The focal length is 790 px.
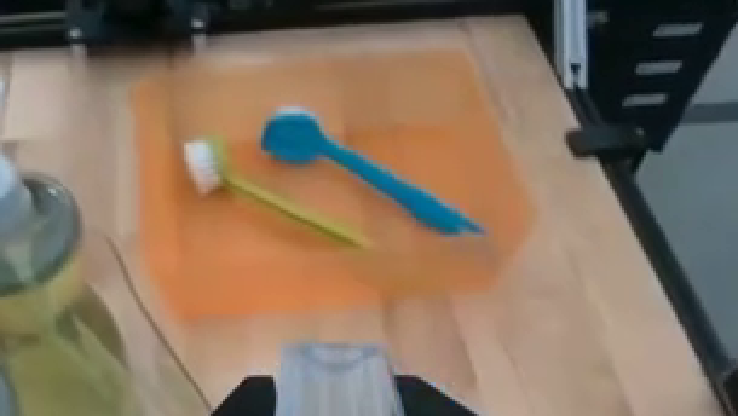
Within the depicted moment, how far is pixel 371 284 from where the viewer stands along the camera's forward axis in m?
0.529

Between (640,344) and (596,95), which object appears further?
(596,95)

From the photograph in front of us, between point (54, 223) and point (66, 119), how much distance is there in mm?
360

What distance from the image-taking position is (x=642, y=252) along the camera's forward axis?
0.600 meters

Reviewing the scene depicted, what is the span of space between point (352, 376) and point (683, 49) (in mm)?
834

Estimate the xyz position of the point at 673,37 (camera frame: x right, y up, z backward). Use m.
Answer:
(0.295, 0.165, -0.833)

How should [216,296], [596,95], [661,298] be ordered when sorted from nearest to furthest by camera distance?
[216,296] < [661,298] < [596,95]

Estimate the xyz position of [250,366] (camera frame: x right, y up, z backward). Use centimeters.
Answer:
(-7.8, -10.3, -49.8)

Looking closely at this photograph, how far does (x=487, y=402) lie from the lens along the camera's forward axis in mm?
500

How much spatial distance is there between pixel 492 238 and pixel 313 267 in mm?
116

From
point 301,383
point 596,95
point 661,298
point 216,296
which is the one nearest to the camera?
point 301,383

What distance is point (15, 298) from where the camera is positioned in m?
0.295

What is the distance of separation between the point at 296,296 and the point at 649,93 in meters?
0.525

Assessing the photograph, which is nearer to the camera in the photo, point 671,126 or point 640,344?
point 640,344

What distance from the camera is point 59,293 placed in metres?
0.313

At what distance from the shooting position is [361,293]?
53.4 centimetres

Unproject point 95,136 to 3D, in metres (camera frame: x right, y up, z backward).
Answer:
(-0.224, 0.058, -0.626)

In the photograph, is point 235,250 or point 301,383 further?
point 235,250

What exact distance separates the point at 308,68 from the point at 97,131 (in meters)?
0.179

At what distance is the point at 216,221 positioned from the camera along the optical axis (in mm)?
576

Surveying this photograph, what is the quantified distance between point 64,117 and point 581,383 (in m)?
0.451

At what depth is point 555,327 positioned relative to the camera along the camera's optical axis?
1.790 ft

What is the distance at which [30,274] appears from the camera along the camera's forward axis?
0.294 metres
